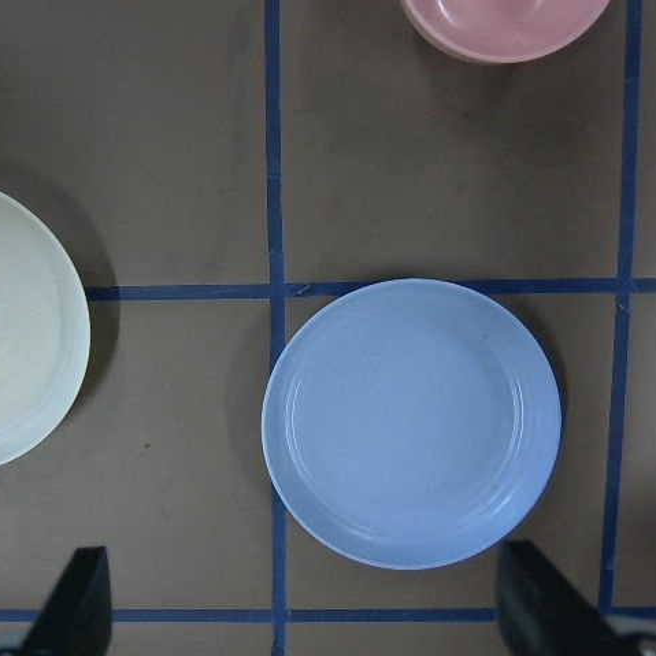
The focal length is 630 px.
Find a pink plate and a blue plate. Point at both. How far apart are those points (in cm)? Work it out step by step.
Pink plate: pixel (475, 30), depth ≈ 41.3 cm
Blue plate: pixel (411, 410), depth ≈ 44.9 cm
Offset across the image ≈ 25.5 cm
Depth offset = 44.9 − 41.3 = 3.6 cm
Straight-line distance = √(offset across the image² + depth offset²) = √(25.5² + 3.6²) = 25.8 cm
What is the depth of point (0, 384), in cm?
45.0
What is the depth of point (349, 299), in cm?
42.6
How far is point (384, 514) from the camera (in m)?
0.457
